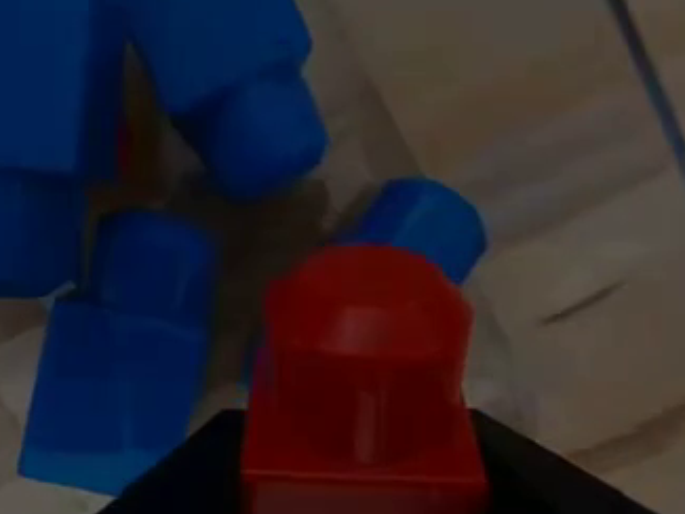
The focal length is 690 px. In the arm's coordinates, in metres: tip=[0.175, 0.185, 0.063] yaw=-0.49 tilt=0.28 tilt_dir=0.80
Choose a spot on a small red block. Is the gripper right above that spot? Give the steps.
Small red block: pixel (359, 472)
Going straight down, the gripper lands at: (358, 447)
Gap right in the image ~ -0.004 m
Gap up in the image ~ 0.003 m
Image right, in the arm's axes = (cos(yaw), sin(yaw)) = (cos(-0.49), sin(-0.49)) = (0.882, -0.471)
Image up, in the arm's axes = (-sin(yaw), cos(yaw)) = (0.471, 0.882)
Move = gap right * image right + gap up * image up = -0.004 * (0.882, -0.471) + 0.003 * (0.471, 0.882) = (-0.002, 0.005) m
New position = tip + move = (0.175, 0.185) + (-0.002, 0.005) = (0.173, 0.190) m
Distance to move = sqrt((-0.002)**2 + 0.005**2) = 0.005 m
Lined up (within 0.02 m)? 0.005 < 0.02, so yes
